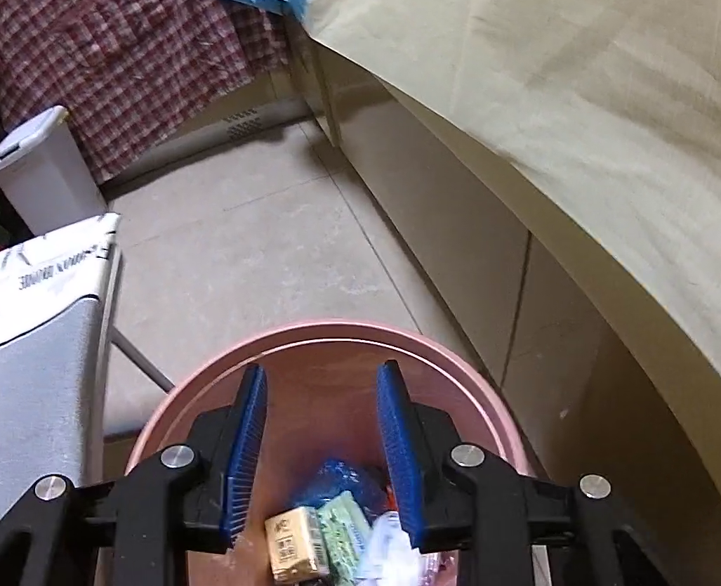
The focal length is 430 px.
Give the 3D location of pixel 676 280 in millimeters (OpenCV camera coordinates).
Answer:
(77, -2, 83)

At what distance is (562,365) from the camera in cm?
29.0

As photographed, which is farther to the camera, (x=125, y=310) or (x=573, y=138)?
(x=125, y=310)

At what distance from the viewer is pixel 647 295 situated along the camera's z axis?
0.310 feet

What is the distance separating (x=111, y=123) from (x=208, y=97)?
0.898ft

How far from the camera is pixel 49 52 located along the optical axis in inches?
29.08

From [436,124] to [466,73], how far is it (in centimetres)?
4.9

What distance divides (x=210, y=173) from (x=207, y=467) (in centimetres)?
111.3

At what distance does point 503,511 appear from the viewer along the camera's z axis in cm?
6.6

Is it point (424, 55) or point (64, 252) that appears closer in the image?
point (424, 55)

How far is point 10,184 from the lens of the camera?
730 mm

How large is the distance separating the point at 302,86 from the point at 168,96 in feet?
1.161

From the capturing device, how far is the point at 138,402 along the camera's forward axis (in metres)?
0.609

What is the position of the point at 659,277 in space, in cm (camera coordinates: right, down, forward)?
(7.5, -0.3, 8.9)

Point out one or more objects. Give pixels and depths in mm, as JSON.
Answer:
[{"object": "pink bin", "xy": [321, 339], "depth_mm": 318}, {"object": "plaid cloth", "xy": [124, 43], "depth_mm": 815}, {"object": "white container", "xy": [40, 163], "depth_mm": 747}, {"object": "tan carton", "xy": [296, 546], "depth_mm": 363}, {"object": "green packet", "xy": [345, 535], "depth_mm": 367}]

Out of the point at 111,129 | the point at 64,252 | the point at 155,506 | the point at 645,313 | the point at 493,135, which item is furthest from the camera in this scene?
the point at 111,129

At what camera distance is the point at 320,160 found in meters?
1.014

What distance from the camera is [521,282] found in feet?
1.029
